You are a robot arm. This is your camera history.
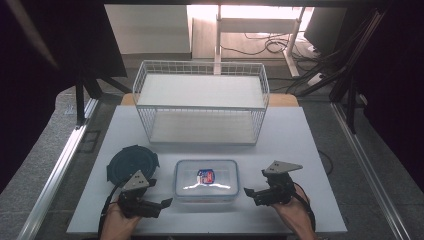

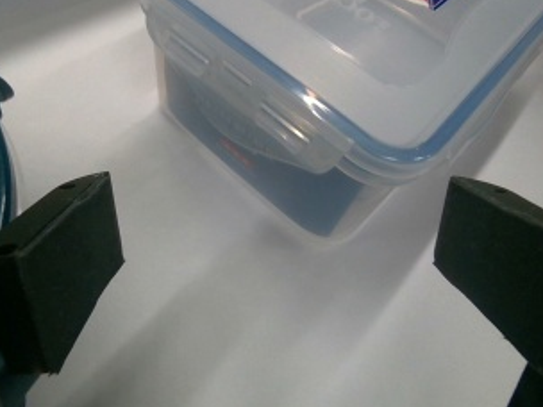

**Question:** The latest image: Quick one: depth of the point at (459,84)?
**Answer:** 134 millimetres

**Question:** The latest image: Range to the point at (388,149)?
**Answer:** 112 millimetres

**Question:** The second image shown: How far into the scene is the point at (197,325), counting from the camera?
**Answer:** 138 millimetres

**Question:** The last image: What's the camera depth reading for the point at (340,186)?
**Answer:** 139 millimetres

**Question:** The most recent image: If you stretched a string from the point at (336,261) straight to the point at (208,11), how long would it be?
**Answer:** 106 millimetres

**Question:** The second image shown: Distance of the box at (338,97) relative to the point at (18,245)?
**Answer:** 92 millimetres

